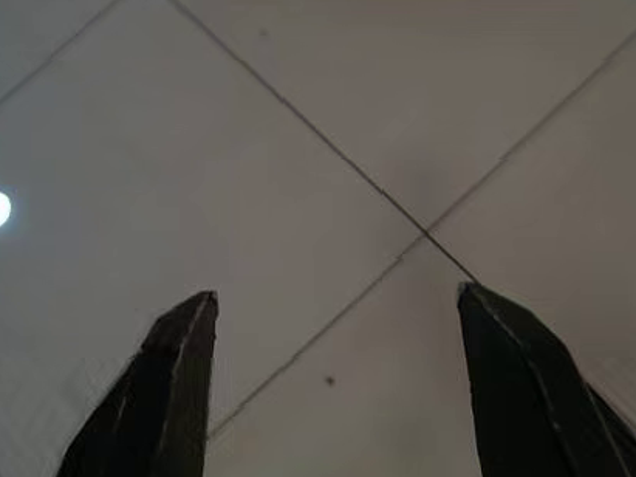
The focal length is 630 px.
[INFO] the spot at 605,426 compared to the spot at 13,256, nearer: spot at 605,426
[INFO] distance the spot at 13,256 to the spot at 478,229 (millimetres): 625
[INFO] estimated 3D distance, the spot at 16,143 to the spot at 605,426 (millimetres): 985
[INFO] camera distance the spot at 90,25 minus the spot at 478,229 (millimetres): 164
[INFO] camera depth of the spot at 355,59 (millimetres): 871
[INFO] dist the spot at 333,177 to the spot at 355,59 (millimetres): 170
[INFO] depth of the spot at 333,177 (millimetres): 834
